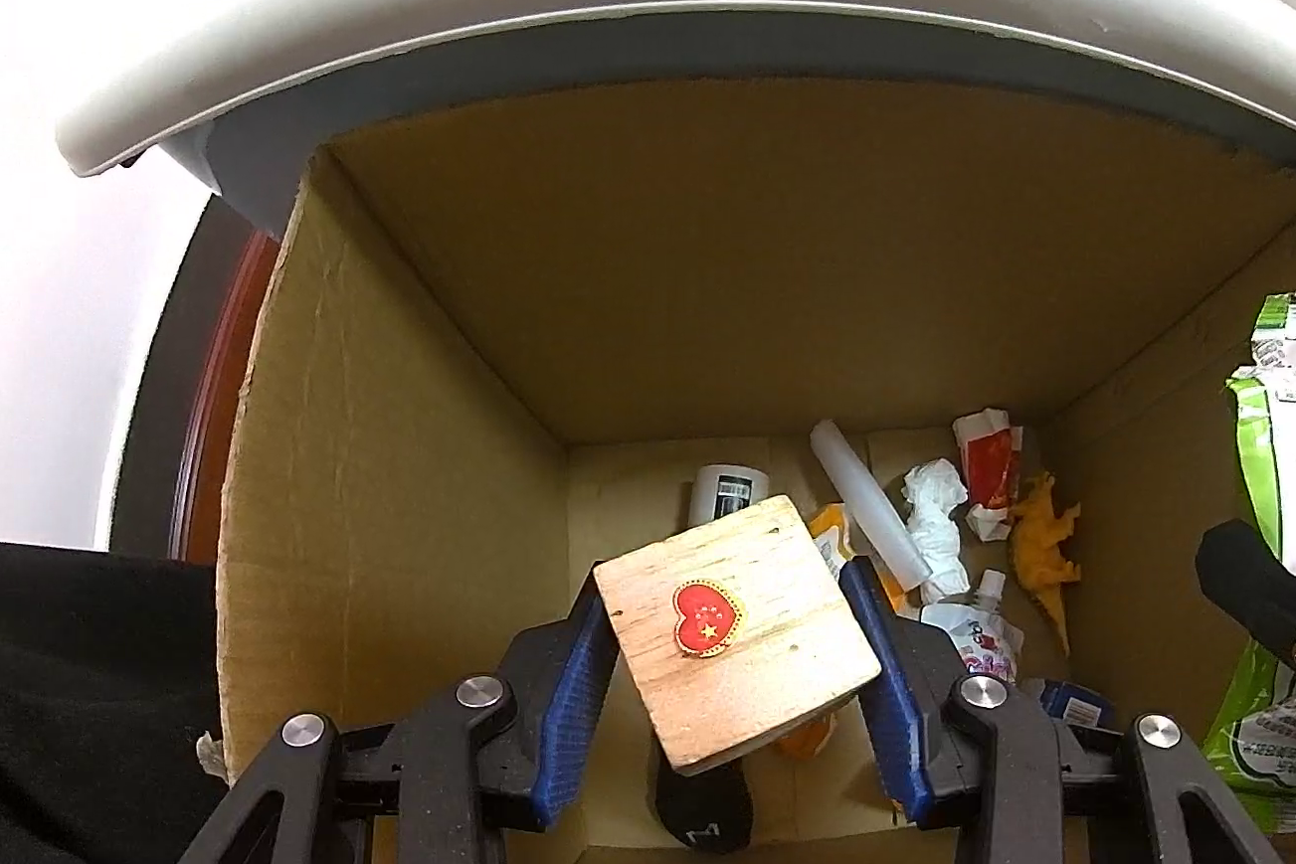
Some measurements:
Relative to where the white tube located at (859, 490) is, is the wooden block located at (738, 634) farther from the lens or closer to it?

Closer

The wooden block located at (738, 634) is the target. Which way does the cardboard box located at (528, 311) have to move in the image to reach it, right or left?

Right

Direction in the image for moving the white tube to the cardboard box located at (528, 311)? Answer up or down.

Up

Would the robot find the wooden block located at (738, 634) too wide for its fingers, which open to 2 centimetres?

Yes

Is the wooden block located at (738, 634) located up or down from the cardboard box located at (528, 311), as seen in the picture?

Down

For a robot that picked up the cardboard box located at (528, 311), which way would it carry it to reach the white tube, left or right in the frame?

Right

